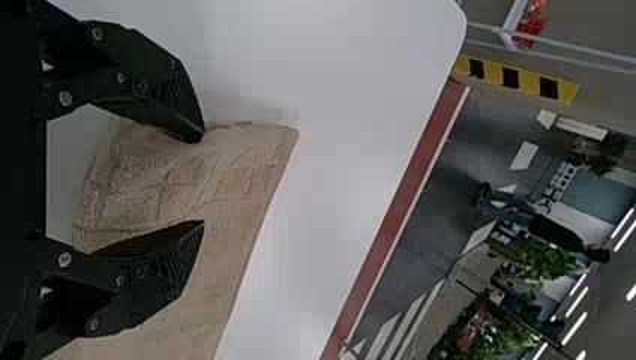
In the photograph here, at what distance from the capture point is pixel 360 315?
359.5cm

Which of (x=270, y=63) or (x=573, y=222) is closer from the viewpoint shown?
(x=270, y=63)

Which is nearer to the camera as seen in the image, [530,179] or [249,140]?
[249,140]

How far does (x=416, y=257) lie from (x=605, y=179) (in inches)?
426.94

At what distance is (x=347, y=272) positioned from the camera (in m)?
0.539

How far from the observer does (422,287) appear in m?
5.040

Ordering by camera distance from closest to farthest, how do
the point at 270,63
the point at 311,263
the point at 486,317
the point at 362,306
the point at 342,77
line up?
1. the point at 270,63
2. the point at 342,77
3. the point at 311,263
4. the point at 362,306
5. the point at 486,317

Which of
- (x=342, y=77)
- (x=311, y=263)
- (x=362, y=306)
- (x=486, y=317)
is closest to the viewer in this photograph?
(x=342, y=77)

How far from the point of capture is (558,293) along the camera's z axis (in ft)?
34.176

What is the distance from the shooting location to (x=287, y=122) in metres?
0.300

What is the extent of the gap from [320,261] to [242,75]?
11.61 inches

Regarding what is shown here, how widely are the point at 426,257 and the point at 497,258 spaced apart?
16.329 feet

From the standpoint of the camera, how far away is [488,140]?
4.000 metres

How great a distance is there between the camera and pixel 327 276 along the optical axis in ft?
1.637

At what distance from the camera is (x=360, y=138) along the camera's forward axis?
39.3 centimetres

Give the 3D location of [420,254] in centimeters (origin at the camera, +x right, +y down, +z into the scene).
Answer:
(131.0, 96.6, 414.0)

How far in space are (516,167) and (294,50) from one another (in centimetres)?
692.5

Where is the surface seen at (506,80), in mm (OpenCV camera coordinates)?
(1021, -535, 1749)

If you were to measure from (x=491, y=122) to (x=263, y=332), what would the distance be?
158.01 inches

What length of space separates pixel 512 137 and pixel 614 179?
9085 mm

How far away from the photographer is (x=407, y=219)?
10.597 ft

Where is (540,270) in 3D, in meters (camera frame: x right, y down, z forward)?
(5.135, 2.126, 7.421)

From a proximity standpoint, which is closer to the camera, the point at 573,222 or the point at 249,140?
the point at 249,140
